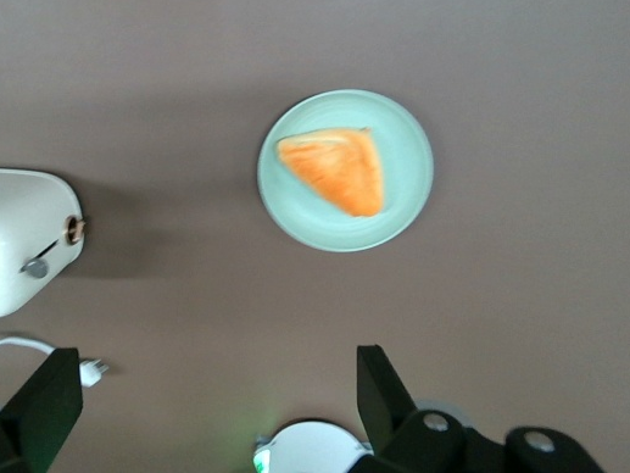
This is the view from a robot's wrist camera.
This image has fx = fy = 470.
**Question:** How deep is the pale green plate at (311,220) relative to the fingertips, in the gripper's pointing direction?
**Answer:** Roughly 43.1 cm.

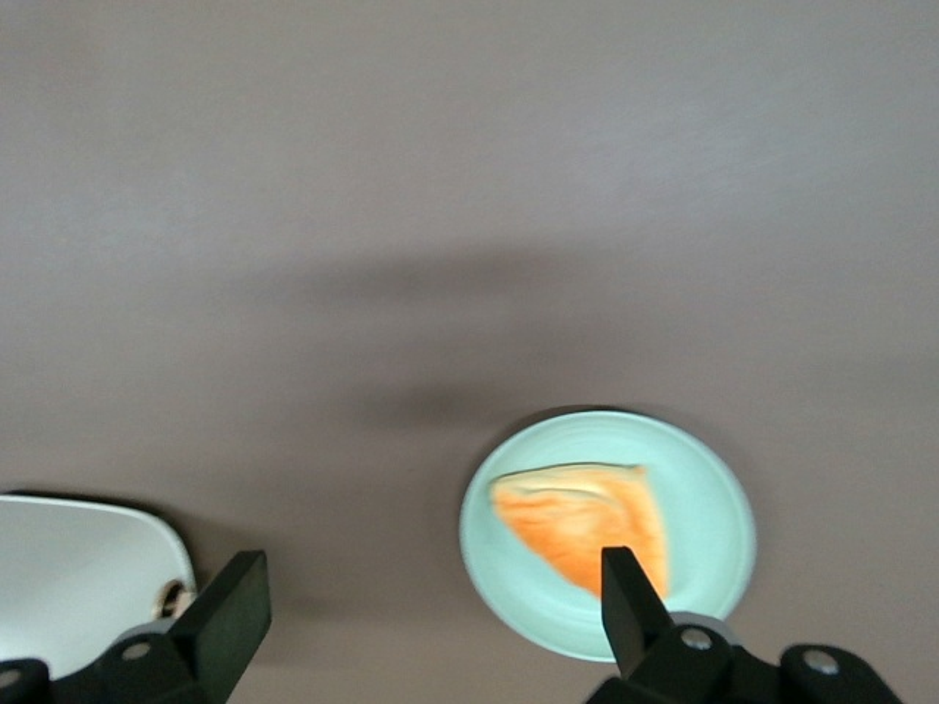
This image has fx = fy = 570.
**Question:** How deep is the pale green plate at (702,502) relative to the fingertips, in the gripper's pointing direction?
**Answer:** Roughly 23.2 cm.

